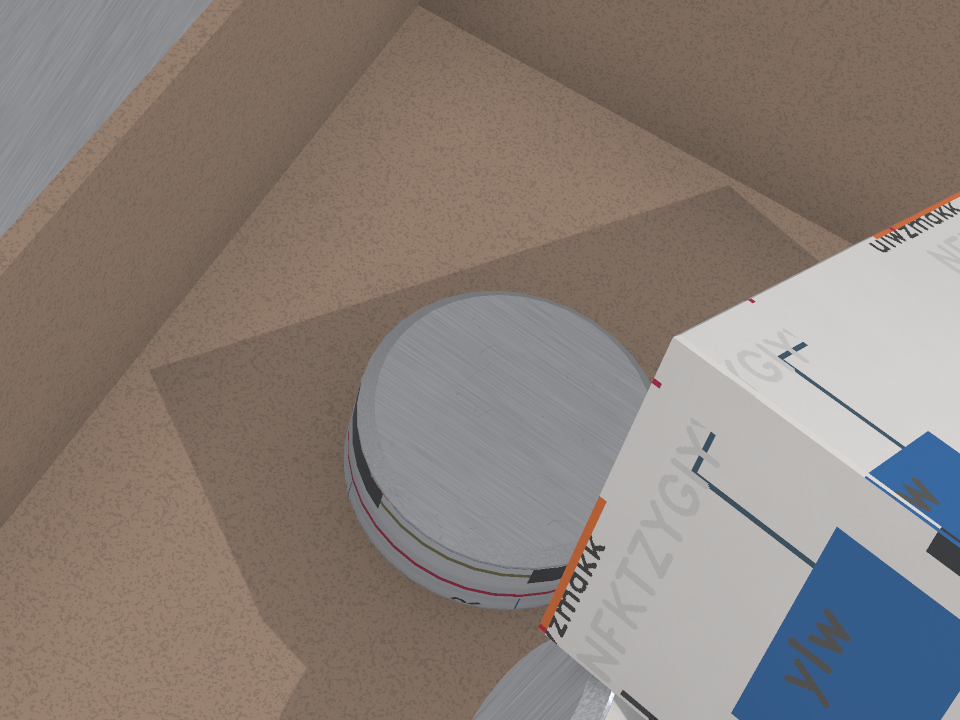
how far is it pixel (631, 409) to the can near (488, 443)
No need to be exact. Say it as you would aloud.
Four centimetres
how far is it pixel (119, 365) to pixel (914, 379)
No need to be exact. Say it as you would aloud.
Twenty-three centimetres
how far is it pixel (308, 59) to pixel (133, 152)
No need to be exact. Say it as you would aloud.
Eleven centimetres
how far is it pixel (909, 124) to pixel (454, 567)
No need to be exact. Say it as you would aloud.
Nineteen centimetres
